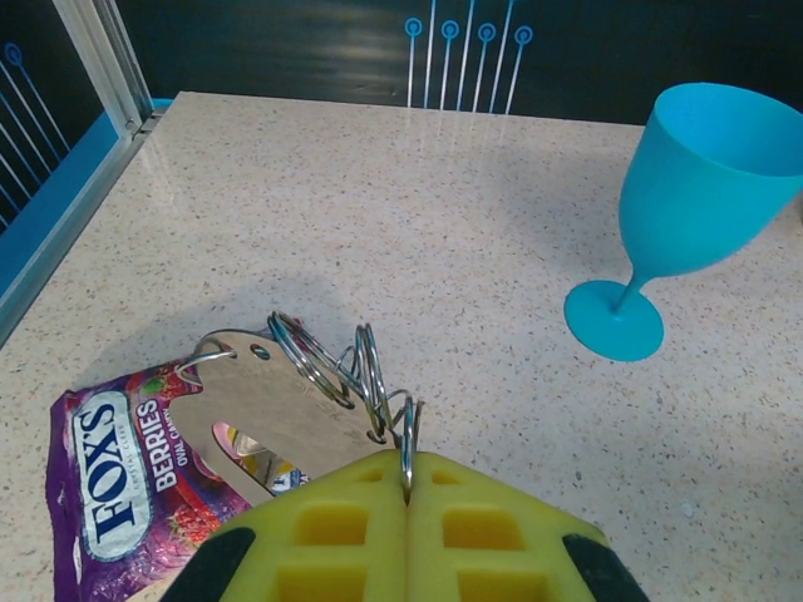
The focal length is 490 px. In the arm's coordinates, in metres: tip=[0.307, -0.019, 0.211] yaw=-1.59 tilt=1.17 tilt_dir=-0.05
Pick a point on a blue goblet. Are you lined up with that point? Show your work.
Blue goblet: at (715, 169)
Spot straight below the gripper: below the image
Gap right in the image ≈ 0.144 m
Gap up in the image ≈ 0.159 m
Image right, in the arm's axes = (cos(yaw), sin(yaw)) = (cos(-1.59), sin(-1.59)) = (-0.019, -1.000)
Image up, in the arm's axes = (-sin(yaw), cos(yaw)) = (1.000, -0.019)
Move = gap right * image right + gap up * image up = 0.144 * (-0.019, -1.000) + 0.159 * (1.000, -0.019) = (0.156, -0.147) m
Goal = tip + move = (0.307, -0.019) + (0.156, -0.147) = (0.463, -0.166) m
Distance to move = sqrt(0.156^2 + (-0.147)^2) = 0.214 m
Lined up (within 0.02 m)? 0.214 >= 0.02, so no
